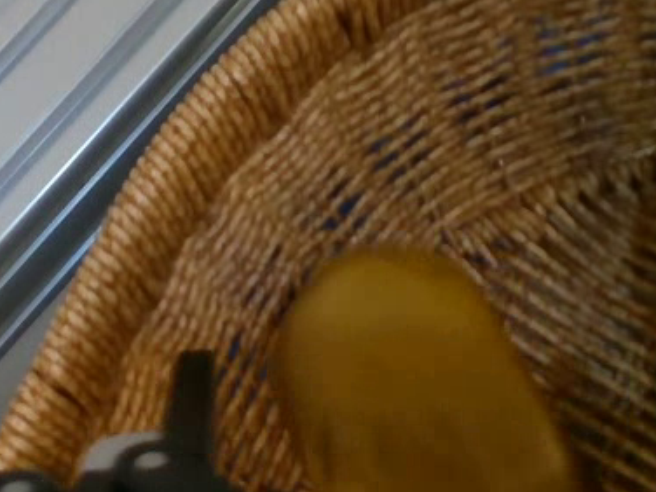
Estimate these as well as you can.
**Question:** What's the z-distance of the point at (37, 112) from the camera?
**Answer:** I'd say 33.9 centimetres.

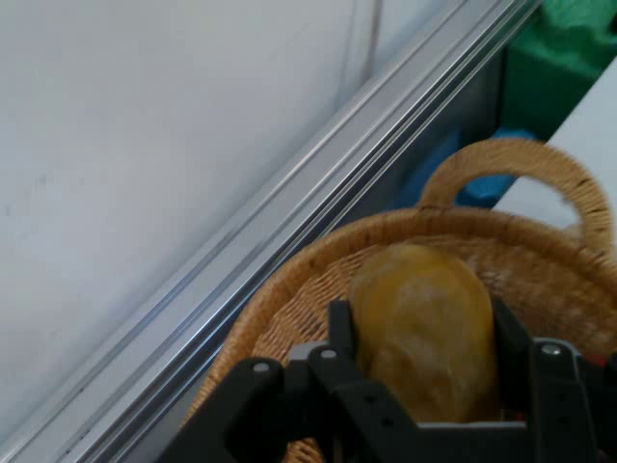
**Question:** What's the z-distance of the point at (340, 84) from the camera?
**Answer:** I'd say 61.2 centimetres.

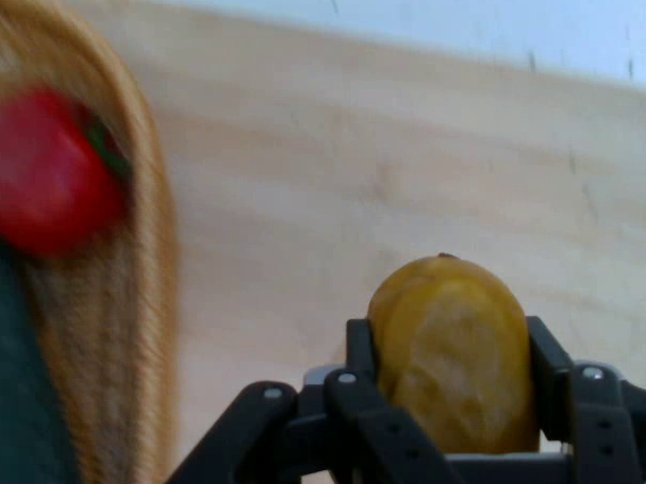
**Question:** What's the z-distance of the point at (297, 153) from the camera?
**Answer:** I'd say 36.3 centimetres.

